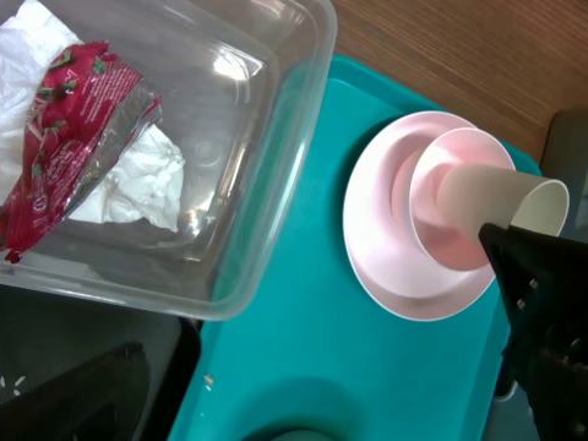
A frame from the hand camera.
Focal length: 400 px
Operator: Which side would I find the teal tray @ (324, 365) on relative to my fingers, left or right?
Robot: left
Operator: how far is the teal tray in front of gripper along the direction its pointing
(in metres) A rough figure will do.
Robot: 0.18
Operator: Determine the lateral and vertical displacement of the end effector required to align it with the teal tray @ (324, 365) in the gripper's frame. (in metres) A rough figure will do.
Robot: left 0.01, down 0.19
